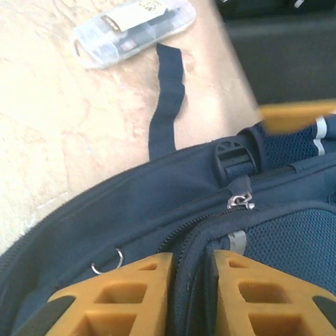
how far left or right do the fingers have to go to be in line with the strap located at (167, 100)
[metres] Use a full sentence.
For the fingers to line up with the strap located at (167, 100), the hand should shift 0.025 m left.

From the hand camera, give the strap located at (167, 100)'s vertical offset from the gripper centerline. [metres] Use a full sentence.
Aligning the fingers with the strap located at (167, 100), as seen in the wrist camera, takes a vertical move of 0.008 m up.

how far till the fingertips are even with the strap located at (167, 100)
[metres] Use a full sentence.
Projected onto the approach axis, the distance from the fingertips to the strap located at (167, 100) comes to 0.188 m.

